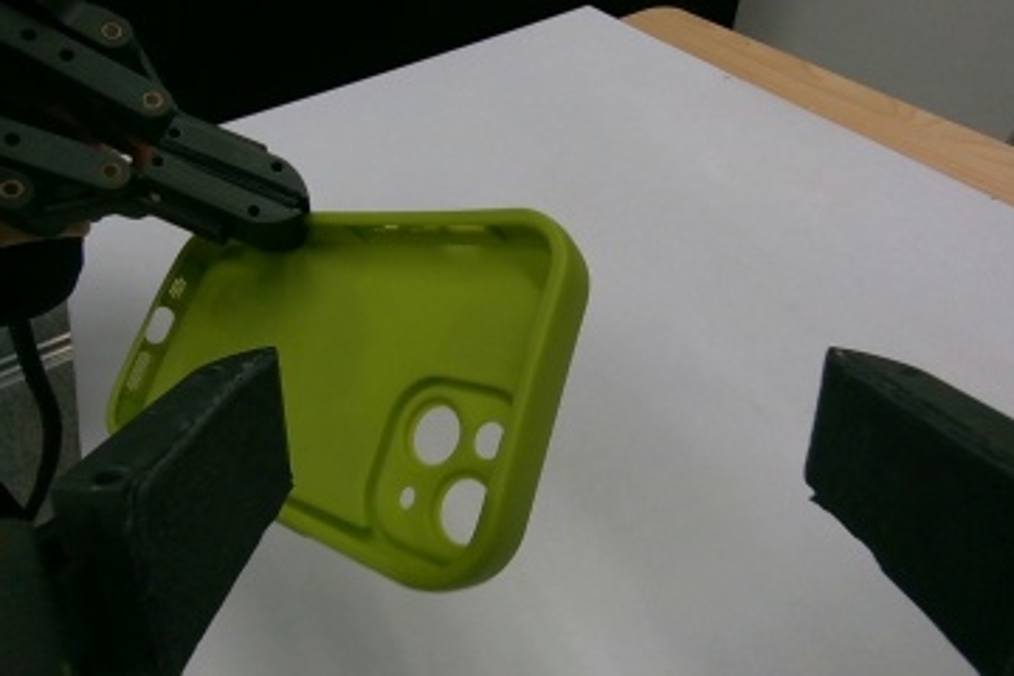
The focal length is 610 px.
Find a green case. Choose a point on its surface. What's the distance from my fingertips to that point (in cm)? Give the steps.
Where the fingertips would meet: at (543, 372), depth ≈ 11.2 cm
Green case: at (415, 314), depth ≈ 14.3 cm
Ahead = object depth − fingertip depth = 14.3 − 11.2 = 3.1 cm
Right of the fingertips ≈ -2.7 cm
Down from the fingertips ≈ -1.2 cm
Total distance = √(ahead² + right² + down²) = √(3.1² + (-2.7)² + (-1.2)²) = 4.3 cm
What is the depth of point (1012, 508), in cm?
6.3
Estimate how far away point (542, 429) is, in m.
0.12
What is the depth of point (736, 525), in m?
0.24
